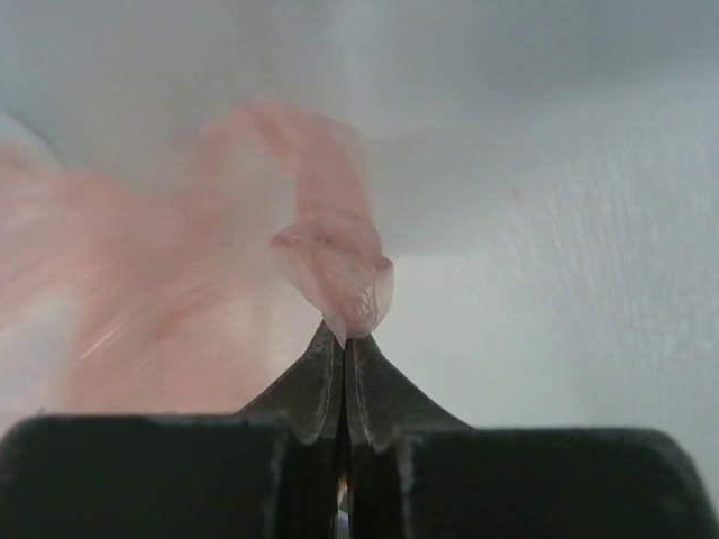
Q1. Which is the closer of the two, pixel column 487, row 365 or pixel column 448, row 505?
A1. Pixel column 448, row 505.

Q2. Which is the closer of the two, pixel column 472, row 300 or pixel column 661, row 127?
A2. Pixel column 661, row 127.

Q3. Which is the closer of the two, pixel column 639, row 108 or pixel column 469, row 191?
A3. Pixel column 639, row 108.

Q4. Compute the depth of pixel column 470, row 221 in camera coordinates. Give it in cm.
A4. 19.3 cm.

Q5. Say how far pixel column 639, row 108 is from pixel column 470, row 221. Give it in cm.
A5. 7.1 cm.

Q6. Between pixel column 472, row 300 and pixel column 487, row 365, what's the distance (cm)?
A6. 3.9 cm.

